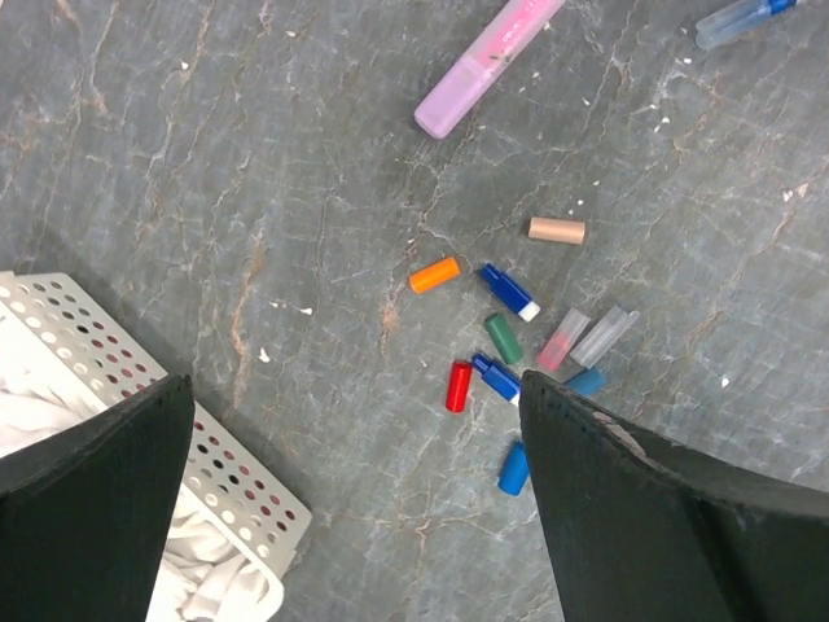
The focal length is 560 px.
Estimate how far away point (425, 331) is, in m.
0.362
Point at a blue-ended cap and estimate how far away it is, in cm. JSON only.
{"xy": [507, 485], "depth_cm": 35.0}
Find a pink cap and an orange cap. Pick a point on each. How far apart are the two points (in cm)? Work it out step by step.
Pink cap: pixel (460, 90), depth: about 31.6 cm
Orange cap: pixel (442, 271), depth: about 34.6 cm
Gap in the image plane: about 10.1 cm
Depth gap = 34.6 - 31.6 = 3.0 cm
Total distance = sqrt(gap in the image plane^2 + depth gap^2) = sqrt(10.1^2 + 3.0^2) = 10.5 cm
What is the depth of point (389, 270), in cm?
36.2
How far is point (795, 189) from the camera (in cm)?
29.5
